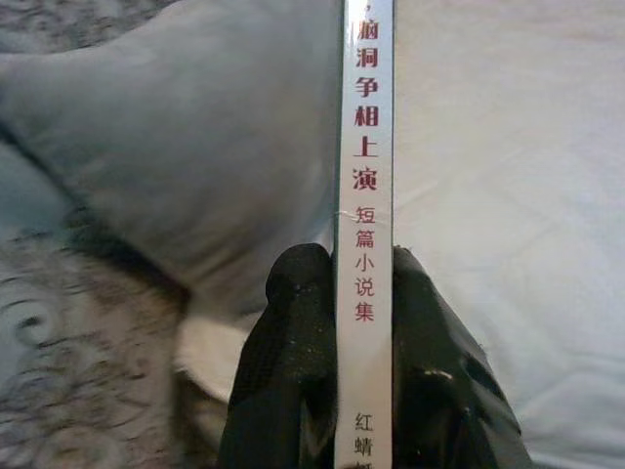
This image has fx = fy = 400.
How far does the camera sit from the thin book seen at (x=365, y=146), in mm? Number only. 76
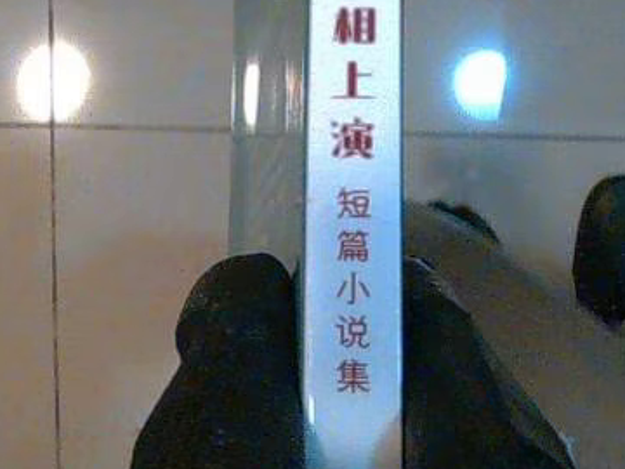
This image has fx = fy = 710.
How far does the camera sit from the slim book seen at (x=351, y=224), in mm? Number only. 71
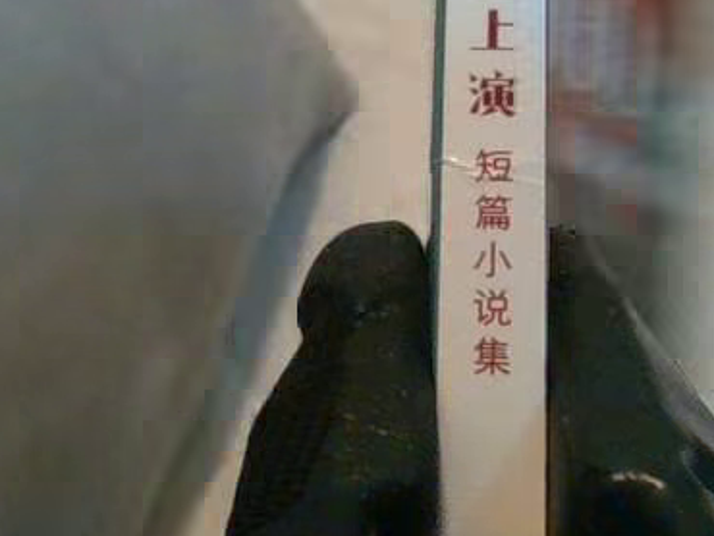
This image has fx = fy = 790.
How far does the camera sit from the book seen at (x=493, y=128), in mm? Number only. 74
